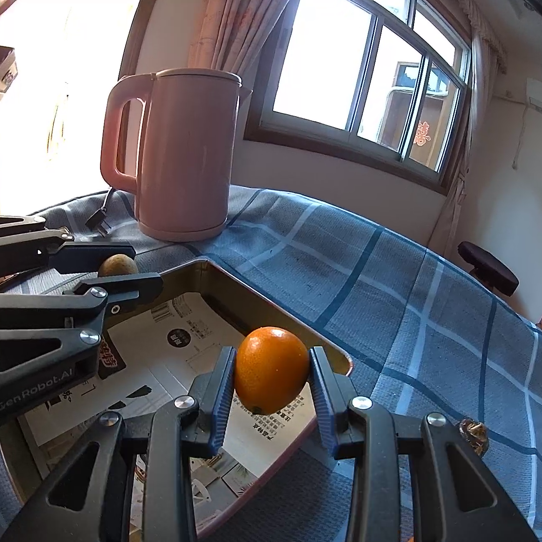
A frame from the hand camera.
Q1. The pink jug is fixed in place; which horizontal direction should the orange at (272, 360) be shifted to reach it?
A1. Left.

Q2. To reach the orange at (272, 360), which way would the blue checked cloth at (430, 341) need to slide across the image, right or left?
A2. Left.

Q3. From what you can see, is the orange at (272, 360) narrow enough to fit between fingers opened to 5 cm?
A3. Yes.

